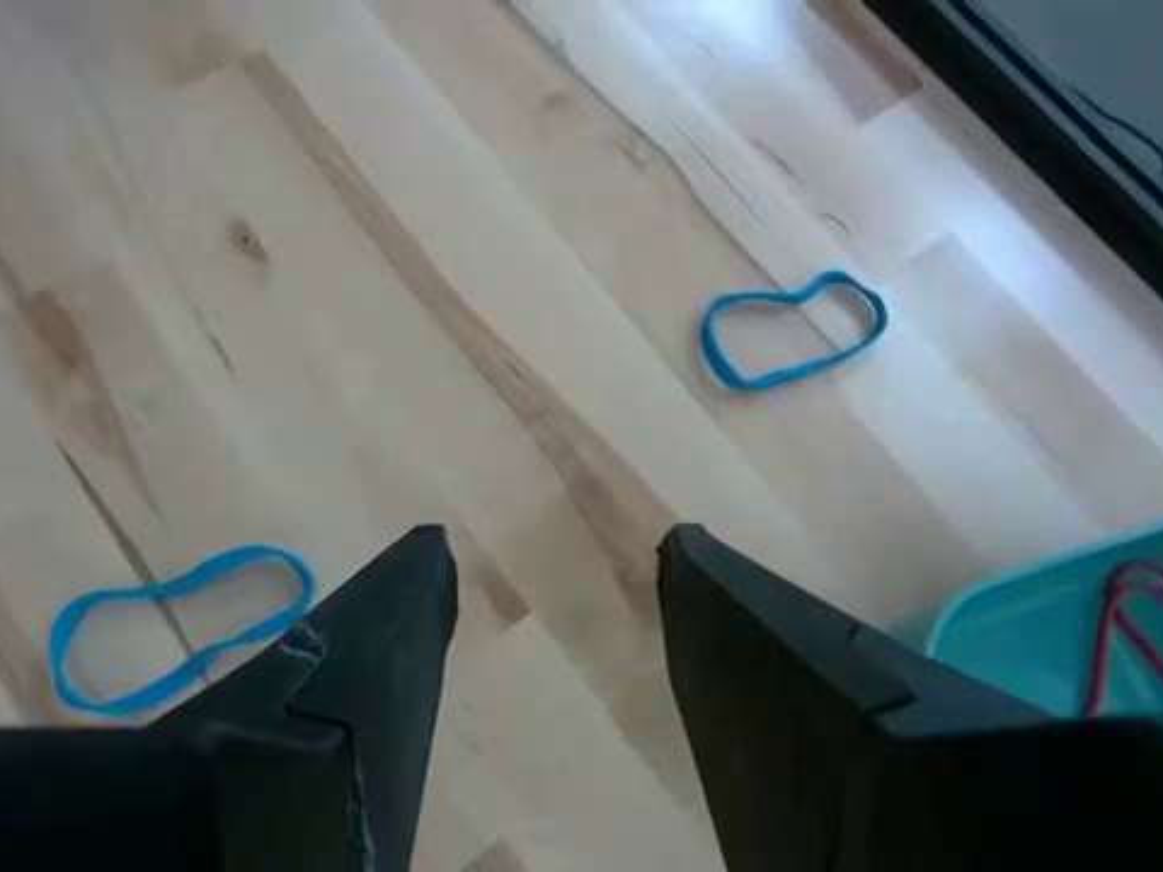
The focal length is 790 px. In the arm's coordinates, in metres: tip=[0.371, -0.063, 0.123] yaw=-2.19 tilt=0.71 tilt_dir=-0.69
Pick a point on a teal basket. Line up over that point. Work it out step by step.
Teal basket: at (1016, 630)
Going straight down, the gripper lands at: (498, 645)
Gap right in the image ≈ 0.166 m
Gap up in the image ≈ 0.005 m
Image right, in the arm's axes = (cos(yaw), sin(yaw)) = (cos(-2.19), sin(-2.19)) = (-0.580, -0.814)
Image up, in the arm's axes = (-sin(yaw), cos(yaw)) = (0.814, -0.580)
Move = gap right × image right + gap up × image up = 0.166 × (-0.580, -0.814) + 0.005 × (0.814, -0.580) = (-0.092, -0.138) m
New position = tip + move = (0.371, -0.063) + (-0.092, -0.138) = (0.279, -0.201) m
Length of the move = √((-0.092)² + (-0.138)²) = 0.166 m
Lined up already (within 0.02 m)? 0.166 ≥ 0.02, so no
